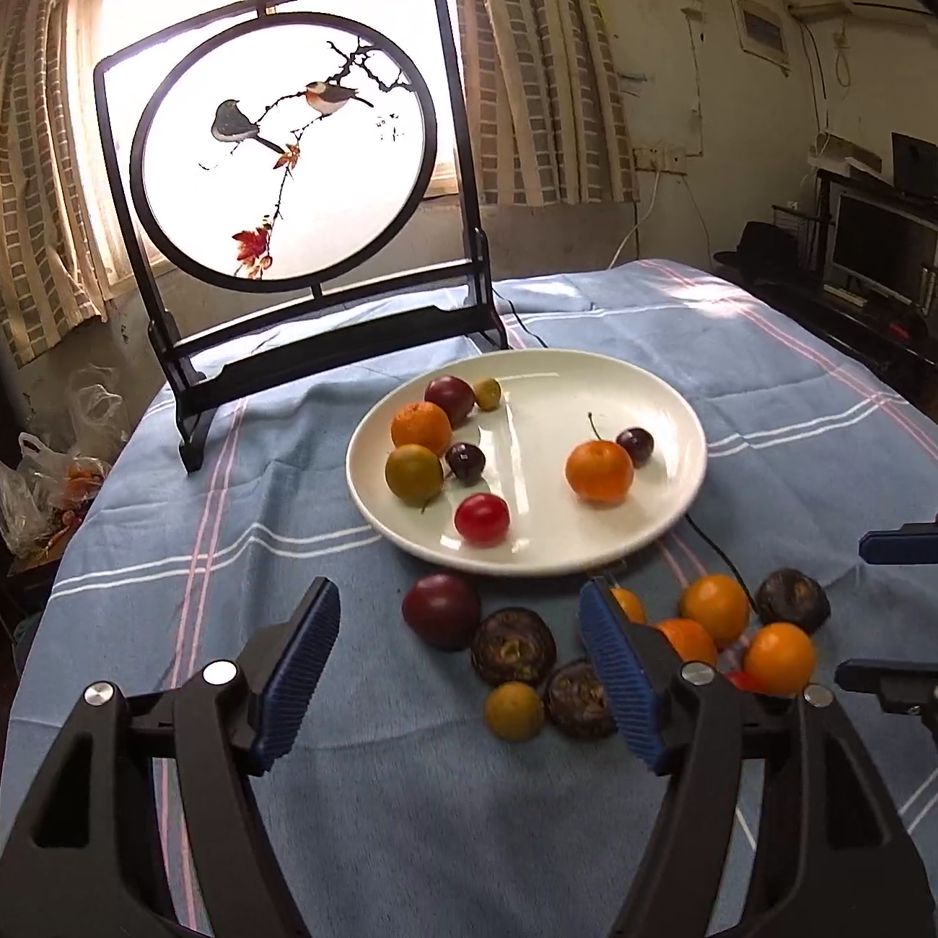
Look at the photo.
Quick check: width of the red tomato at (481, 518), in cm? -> around 3.3 cm
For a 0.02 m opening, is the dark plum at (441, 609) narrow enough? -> no
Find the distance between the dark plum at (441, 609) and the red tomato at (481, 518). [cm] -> around 6.4 cm
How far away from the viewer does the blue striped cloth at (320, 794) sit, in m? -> around 0.158 m
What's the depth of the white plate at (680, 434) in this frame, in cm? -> around 29.1 cm
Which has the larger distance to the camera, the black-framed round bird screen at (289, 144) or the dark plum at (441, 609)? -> the black-framed round bird screen
